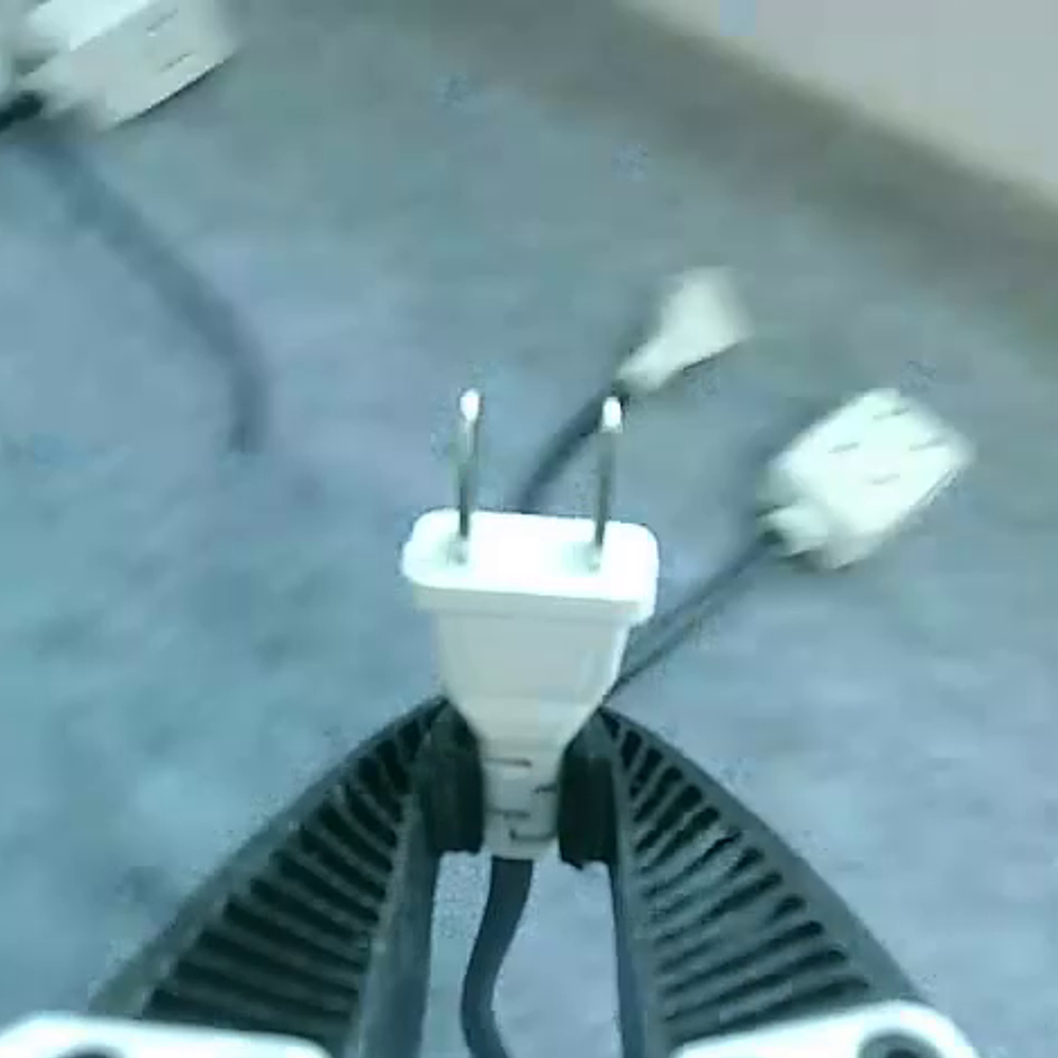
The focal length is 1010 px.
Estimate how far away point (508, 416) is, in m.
0.14
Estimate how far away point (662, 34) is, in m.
0.16
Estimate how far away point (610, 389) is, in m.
0.15
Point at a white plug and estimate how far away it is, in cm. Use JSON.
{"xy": [116, 57], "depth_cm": 14.5}
